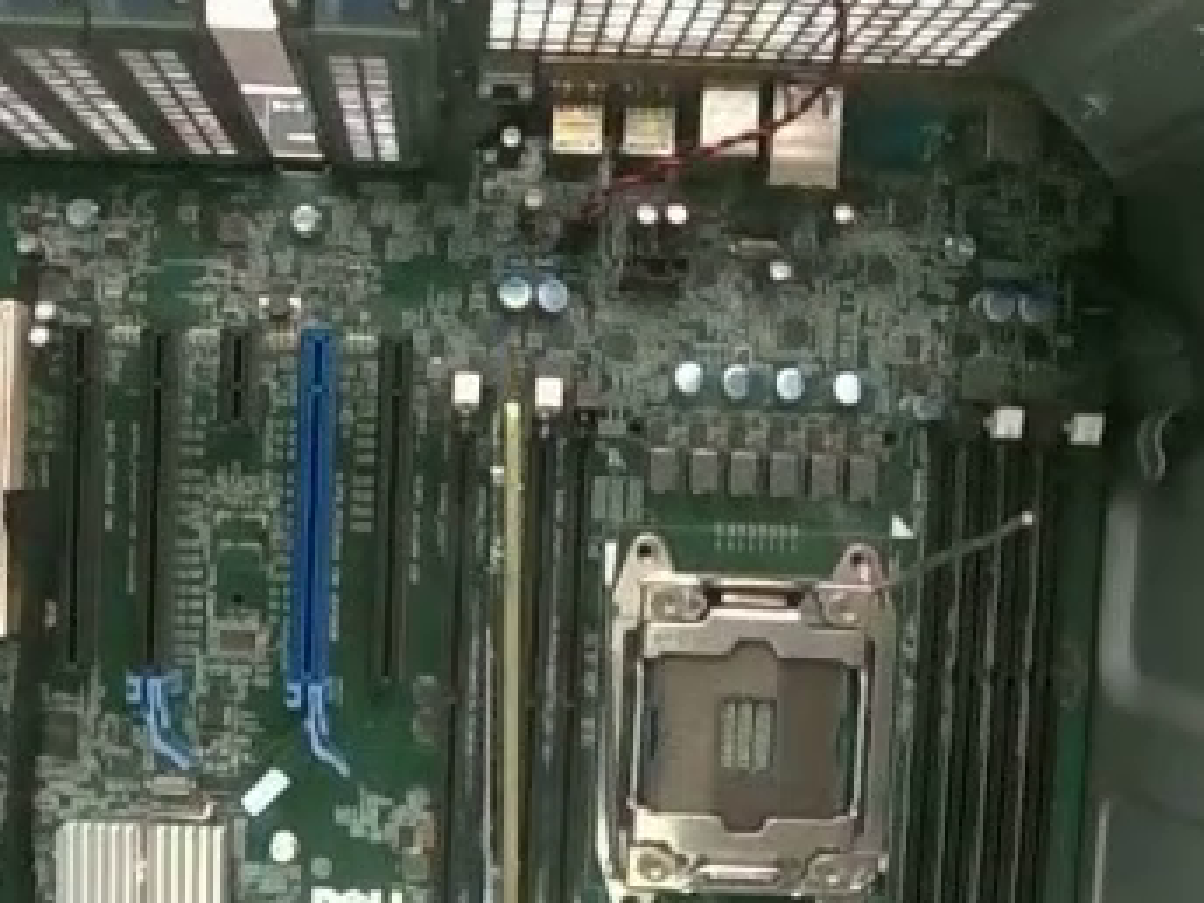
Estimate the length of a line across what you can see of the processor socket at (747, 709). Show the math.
Real size ≈ 8.4 cm
Opposite edges: (741, 894), (752, 576)
Size in the image = sqrt((752 - 741)^2 + (894 - 576)^2) = 318 px
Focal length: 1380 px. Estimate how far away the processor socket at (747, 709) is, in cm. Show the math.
Distance from the camera = focal length * real size / size in the image = 1380 * 8.4 / 318 = 36.5 cm
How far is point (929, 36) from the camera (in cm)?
30.0
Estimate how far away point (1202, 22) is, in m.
0.238
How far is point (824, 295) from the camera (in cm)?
36.1
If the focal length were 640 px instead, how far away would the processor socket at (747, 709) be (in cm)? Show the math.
Distance from the camera = focal length * real size / size in the image = 640 * 8.4 / 318 = 16.9 cm
